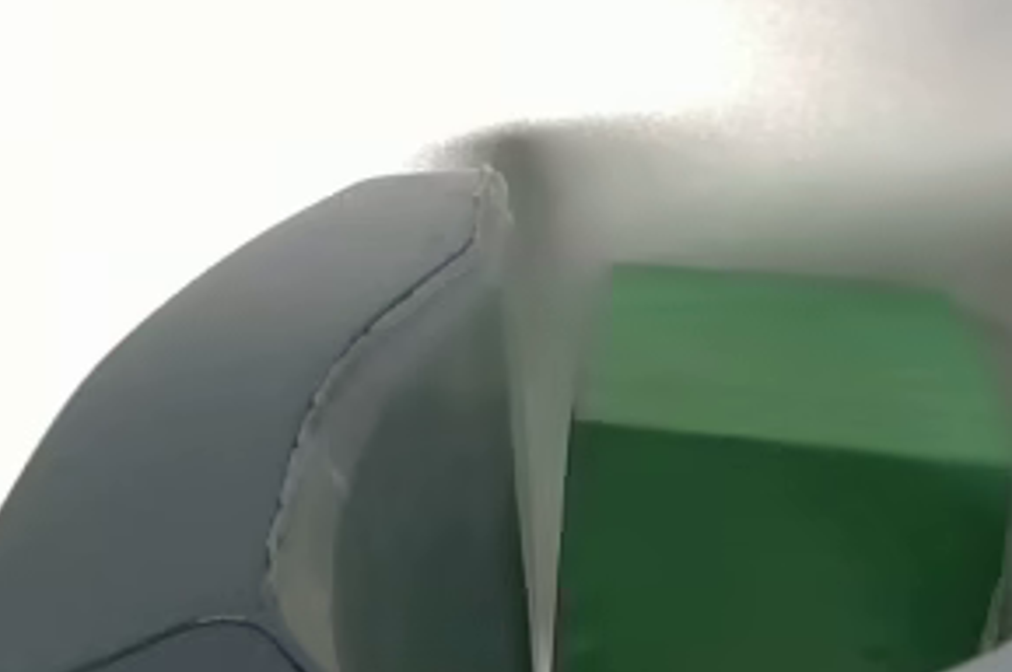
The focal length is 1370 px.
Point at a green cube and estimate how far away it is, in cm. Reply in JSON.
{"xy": [793, 446], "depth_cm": 12.0}
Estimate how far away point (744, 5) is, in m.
0.144
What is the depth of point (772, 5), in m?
0.144
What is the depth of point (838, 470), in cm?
12.0
